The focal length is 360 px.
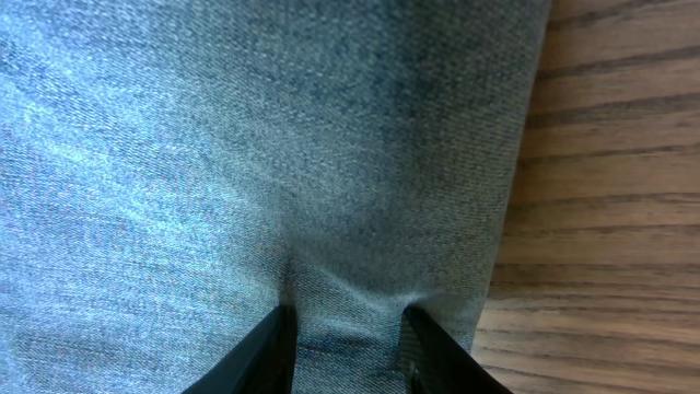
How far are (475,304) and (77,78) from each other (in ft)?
0.36

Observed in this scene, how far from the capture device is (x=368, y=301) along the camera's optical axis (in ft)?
0.31

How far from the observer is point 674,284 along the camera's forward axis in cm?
7.9

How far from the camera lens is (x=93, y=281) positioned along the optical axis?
105mm

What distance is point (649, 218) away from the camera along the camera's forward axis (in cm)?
7.5

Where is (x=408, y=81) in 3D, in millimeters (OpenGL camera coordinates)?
(12, 22, -69)

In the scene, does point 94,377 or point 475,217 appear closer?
point 475,217

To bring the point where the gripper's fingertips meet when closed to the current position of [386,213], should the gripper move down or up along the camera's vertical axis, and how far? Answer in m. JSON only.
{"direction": "up", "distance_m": 0.031}

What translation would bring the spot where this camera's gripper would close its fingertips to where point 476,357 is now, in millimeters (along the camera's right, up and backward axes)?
(38, -12, -7)

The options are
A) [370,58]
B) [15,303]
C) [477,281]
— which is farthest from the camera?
[15,303]

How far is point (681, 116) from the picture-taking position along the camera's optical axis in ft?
0.21

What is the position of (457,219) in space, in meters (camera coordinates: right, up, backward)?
(0.026, -0.006, -0.082)

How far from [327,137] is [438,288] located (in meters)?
0.05

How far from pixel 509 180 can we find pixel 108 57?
9.0 cm

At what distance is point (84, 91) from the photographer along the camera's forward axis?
0.08 metres

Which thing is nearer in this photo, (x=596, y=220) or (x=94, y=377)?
(x=596, y=220)

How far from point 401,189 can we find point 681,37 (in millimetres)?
55

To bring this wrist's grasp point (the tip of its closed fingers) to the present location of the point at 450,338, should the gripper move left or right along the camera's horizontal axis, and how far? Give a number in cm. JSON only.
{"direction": "right", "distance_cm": 2.1}

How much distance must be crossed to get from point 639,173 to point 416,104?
47mm

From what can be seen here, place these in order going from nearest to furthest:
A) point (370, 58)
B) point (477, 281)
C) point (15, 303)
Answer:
point (370, 58) → point (477, 281) → point (15, 303)

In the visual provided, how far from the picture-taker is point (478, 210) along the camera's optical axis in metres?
0.08

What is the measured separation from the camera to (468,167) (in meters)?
0.08

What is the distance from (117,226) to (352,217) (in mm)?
65

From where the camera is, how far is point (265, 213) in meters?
0.09

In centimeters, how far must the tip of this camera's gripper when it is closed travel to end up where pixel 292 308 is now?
1.5

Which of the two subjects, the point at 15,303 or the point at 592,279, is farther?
the point at 15,303

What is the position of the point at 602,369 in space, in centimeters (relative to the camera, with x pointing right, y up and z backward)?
(6.8, -4.6, -9.4)
